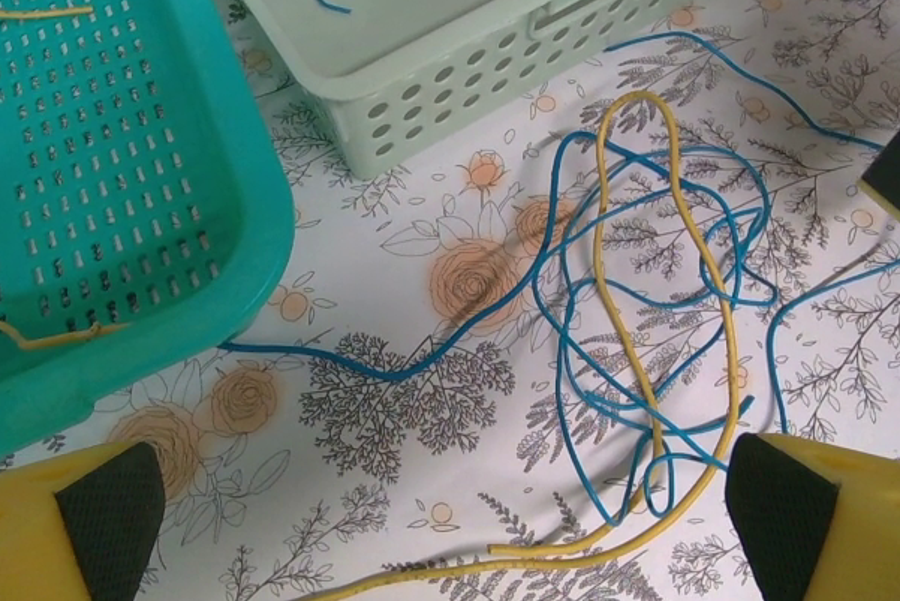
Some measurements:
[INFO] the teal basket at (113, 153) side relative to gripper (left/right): Left.
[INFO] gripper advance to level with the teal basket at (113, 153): 20.1 cm.
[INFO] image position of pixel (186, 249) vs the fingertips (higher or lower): Higher.
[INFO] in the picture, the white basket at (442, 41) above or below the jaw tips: Above.
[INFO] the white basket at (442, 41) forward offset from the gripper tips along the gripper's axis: 13.7 cm.
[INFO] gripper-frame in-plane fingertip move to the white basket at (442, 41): Right by 0.1 cm, then up by 5.0 cm.
